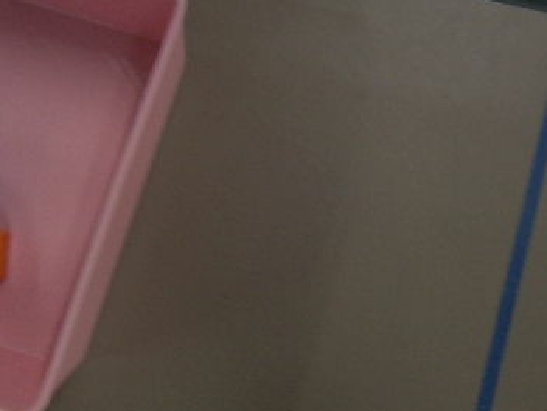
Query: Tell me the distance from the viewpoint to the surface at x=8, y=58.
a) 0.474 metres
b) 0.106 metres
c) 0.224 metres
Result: a) 0.474 metres
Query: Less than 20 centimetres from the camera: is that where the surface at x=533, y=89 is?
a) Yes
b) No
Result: b) No
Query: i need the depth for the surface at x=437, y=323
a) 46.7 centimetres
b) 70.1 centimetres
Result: a) 46.7 centimetres
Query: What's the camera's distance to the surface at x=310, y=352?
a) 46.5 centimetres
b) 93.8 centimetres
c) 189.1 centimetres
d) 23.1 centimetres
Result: a) 46.5 centimetres
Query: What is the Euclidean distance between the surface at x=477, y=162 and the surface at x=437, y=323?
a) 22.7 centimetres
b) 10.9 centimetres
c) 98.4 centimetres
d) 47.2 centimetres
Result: b) 10.9 centimetres
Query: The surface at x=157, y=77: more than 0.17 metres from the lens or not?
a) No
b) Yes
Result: b) Yes
